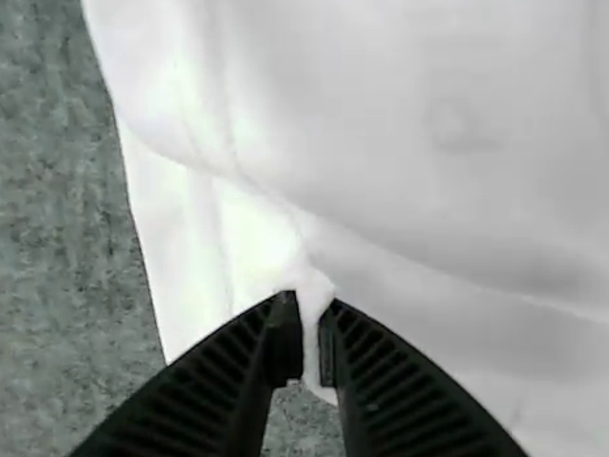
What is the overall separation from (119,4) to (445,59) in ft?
0.237

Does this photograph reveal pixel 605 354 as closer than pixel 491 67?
No

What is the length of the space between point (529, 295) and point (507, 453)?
0.079 meters

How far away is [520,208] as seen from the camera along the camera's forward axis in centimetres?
14.5

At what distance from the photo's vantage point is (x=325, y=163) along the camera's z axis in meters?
0.140

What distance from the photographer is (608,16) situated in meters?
0.127

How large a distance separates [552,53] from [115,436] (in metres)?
0.116

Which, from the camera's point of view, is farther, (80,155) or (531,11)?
(80,155)

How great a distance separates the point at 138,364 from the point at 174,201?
56mm

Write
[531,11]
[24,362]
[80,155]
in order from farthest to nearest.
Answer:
[24,362] > [80,155] > [531,11]

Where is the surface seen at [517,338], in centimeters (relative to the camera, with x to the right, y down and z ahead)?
(5.8, 3.0, 16.2)

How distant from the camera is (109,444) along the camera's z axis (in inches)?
3.45

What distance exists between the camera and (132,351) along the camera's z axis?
17.3cm

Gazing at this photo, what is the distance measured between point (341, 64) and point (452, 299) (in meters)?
0.069

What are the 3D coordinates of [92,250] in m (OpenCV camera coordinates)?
(-0.056, 0.006, 0.160)

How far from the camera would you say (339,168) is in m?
0.141

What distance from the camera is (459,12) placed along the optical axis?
125 mm

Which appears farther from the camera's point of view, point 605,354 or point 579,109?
point 605,354

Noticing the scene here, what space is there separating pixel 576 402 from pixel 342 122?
0.345ft

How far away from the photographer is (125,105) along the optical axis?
0.140m

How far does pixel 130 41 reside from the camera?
0.134 meters

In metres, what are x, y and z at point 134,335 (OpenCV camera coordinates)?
(-0.048, 0.030, 0.171)

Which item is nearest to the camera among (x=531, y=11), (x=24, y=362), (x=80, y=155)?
(x=531, y=11)
